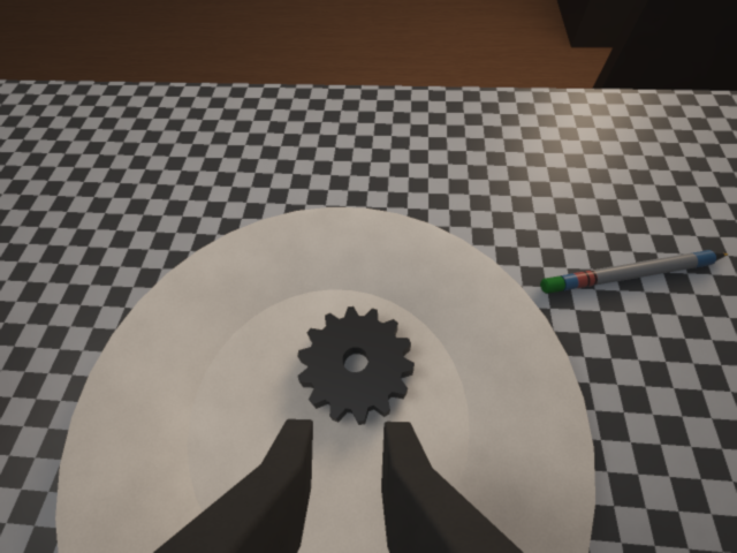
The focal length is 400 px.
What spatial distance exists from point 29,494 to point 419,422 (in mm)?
177

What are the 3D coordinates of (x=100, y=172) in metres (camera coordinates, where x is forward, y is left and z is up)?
(0.273, 0.184, 0.072)

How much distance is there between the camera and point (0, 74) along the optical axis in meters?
1.541

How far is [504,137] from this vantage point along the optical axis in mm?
276

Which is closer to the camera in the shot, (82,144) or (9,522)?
(9,522)

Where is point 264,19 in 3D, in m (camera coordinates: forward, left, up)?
(1.669, 0.438, 1.082)

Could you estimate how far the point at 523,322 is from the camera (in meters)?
0.193

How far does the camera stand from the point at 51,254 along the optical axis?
0.790 ft

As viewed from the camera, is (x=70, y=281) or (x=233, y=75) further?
(x=233, y=75)

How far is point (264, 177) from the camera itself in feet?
0.871

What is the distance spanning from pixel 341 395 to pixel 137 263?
0.150 meters

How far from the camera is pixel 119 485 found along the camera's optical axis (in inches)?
6.55

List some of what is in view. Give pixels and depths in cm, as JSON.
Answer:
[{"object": "gear", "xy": [365, 383], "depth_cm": 18.1}, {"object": "pen", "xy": [630, 271], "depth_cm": 21.2}, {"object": "plate", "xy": [238, 384], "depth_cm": 19.3}]

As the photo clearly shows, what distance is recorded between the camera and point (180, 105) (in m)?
0.306

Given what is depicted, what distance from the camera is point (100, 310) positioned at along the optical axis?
221mm

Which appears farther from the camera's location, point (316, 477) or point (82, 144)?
point (82, 144)

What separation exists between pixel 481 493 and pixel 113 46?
2071 millimetres

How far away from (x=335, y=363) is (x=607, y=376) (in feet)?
0.433
